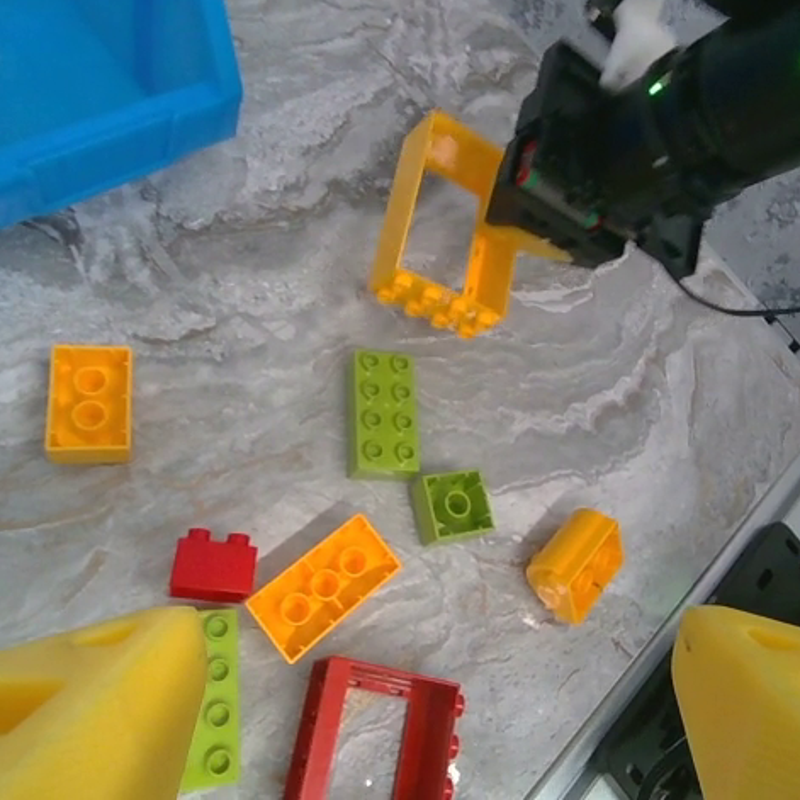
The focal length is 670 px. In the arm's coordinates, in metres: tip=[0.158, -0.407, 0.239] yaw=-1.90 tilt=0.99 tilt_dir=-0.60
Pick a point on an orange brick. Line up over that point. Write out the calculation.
Orange brick: at (323, 586)
Spot straight below the gripper: (242, 708)
Error right in the image: about 0.027 m
Error up in the image: about 0.050 m
Image right, in the arm's axes = (cos(yaw), sin(yaw)) = (cos(-1.90), sin(-1.90)) = (-0.323, -0.946)
Image up, in the arm's axes = (-sin(yaw), cos(yaw)) = (0.946, -0.323)
Move = error right * image right + error up * image up = 0.027 * (-0.323, -0.946) + 0.050 * (0.946, -0.323) = (0.039, -0.042) m
Target = tip + move = (0.158, -0.407) + (0.039, -0.042) = (0.197, -0.449) m
Length of the move = sqrt(0.039^2 + (-0.042)^2) = 0.057 m
Already lined up (within 0.02 m)? 0.057 >= 0.02, so no
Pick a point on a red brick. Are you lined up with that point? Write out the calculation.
Red brick: at (213, 568)
Spot straight below the gripper: (242, 708)
Error right in the image: about -0.020 m
Error up in the image: about 0.050 m
Image right, in the arm's axes = (cos(yaw), sin(yaw)) = (cos(-1.90), sin(-1.90)) = (-0.323, -0.946)
Image up, in the arm's axes = (-sin(yaw), cos(yaw)) = (0.946, -0.323)
Move = error right * image right + error up * image up = -0.020 * (-0.323, -0.946) + 0.050 * (0.946, -0.323) = (0.054, 0.003) m
Target = tip + move = (0.158, -0.407) + (0.054, 0.003) = (0.212, -0.404) m
Length of the move = sqrt(0.054^2 + 0.003^2) = 0.054 m
Lined up (within 0.02 m)? 0.054 >= 0.02, so no
